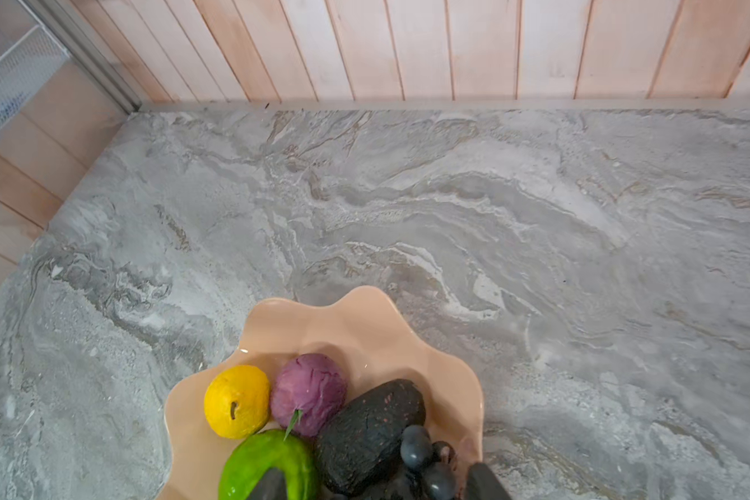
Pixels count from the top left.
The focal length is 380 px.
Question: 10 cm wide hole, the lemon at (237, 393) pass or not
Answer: Yes

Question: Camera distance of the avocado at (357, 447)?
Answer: 247 mm

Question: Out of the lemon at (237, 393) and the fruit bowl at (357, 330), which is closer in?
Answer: The lemon

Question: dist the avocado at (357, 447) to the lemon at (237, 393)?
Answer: 91 mm

